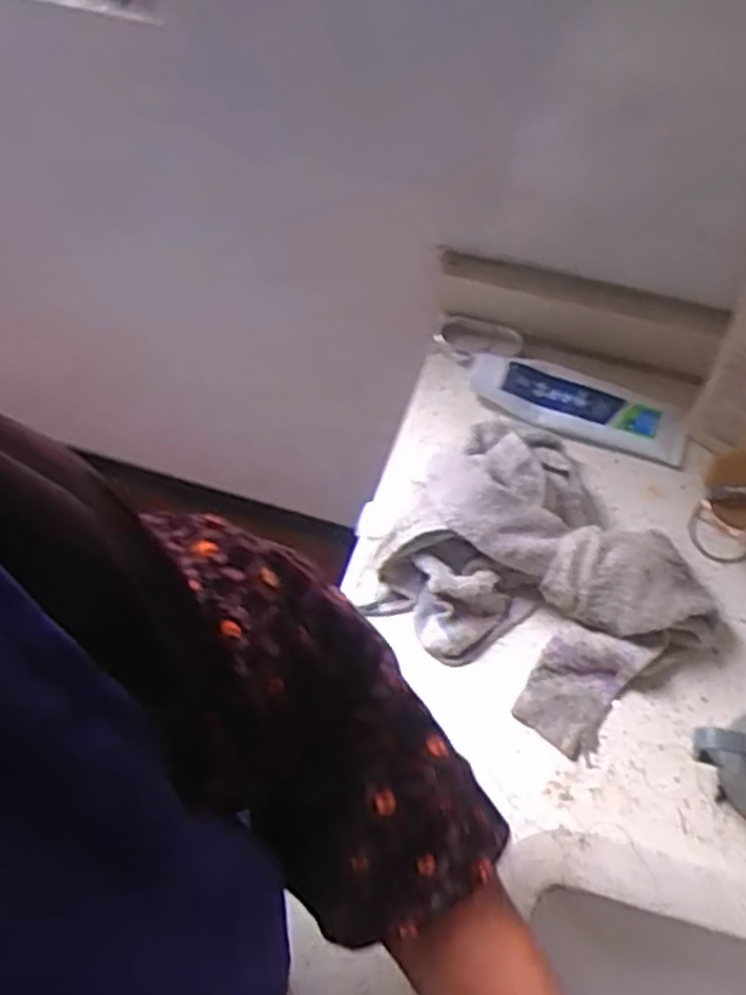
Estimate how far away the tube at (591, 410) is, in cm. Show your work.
Opposite edges: (470, 370), (686, 443)
Physical size ≈ 17.6 cm
Size in the image = √((686 - 470)² + (443 - 370)²) = 228 px
Focal length ≈ 840 px
Distance = focal length × physical size / size in the image = 840 × 17.6 / 228 = 64.8 cm
